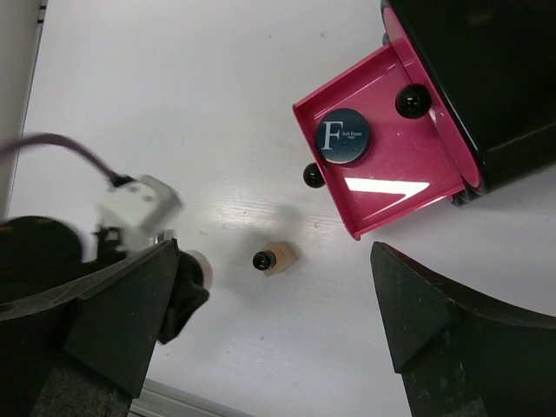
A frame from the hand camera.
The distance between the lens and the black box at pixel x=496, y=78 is 25.3 centimetres.
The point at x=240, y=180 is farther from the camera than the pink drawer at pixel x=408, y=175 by 14.0 centimetres.
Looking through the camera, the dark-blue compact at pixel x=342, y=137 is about 38.1 centimetres away.
